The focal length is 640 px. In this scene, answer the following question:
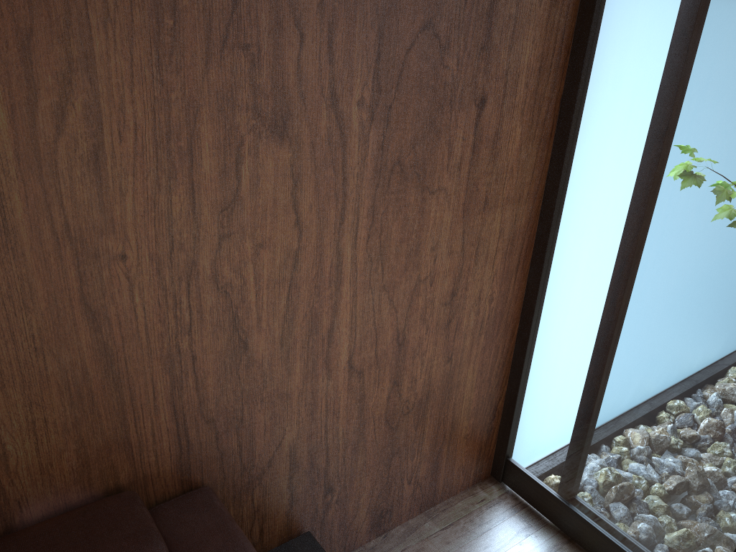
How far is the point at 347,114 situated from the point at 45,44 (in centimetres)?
54

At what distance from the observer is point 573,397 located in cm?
180

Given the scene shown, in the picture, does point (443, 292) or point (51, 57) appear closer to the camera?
point (51, 57)

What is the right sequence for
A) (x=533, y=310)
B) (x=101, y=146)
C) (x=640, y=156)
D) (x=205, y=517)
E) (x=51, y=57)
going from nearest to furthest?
(x=51, y=57)
(x=101, y=146)
(x=205, y=517)
(x=640, y=156)
(x=533, y=310)

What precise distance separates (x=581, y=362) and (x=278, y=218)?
978mm

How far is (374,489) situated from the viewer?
1774mm

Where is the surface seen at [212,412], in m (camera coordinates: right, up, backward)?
(-0.34, -0.28, -1.32)

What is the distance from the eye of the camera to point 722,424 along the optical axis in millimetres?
1466

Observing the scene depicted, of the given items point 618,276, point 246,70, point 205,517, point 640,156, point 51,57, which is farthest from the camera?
point 618,276

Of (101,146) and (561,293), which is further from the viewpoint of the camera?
(561,293)

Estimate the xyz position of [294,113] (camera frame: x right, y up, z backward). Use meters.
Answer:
(-0.15, 0.30, -1.17)

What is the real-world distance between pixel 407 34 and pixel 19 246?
796 mm

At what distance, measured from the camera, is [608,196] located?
158cm

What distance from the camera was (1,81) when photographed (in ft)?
2.88

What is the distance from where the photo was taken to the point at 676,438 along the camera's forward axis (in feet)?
5.14

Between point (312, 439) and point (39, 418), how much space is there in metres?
0.63

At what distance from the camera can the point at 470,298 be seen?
1703 mm

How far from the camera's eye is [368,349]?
1538mm

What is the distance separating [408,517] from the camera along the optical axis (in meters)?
1.93

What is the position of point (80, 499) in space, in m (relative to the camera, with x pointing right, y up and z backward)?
(-0.57, -0.42, -1.21)

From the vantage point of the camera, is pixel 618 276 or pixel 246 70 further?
pixel 618 276

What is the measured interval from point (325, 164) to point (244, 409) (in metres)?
0.55

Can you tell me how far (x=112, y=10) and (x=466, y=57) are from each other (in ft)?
2.41
